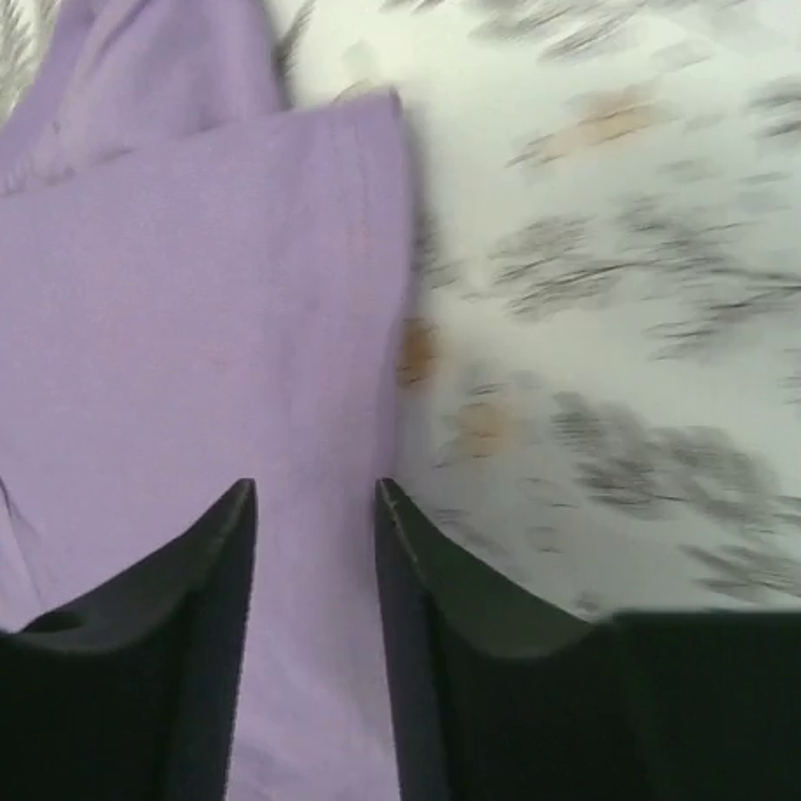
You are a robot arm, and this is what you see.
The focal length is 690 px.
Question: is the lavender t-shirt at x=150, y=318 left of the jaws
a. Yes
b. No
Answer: a

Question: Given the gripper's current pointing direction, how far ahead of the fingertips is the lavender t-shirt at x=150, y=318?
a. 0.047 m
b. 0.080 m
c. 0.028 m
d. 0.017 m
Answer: b

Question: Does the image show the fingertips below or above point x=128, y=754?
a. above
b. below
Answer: a

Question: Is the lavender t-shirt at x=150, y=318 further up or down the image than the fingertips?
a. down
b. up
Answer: b

